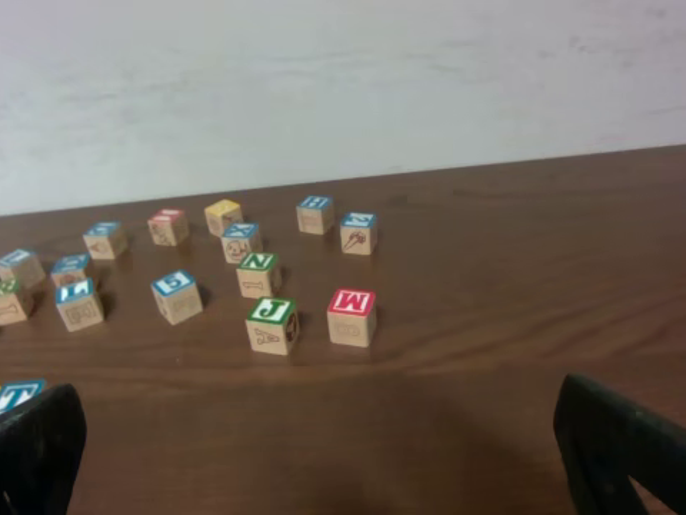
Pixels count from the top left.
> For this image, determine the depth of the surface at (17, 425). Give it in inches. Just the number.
2.8
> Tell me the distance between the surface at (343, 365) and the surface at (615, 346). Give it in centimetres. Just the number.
19.0
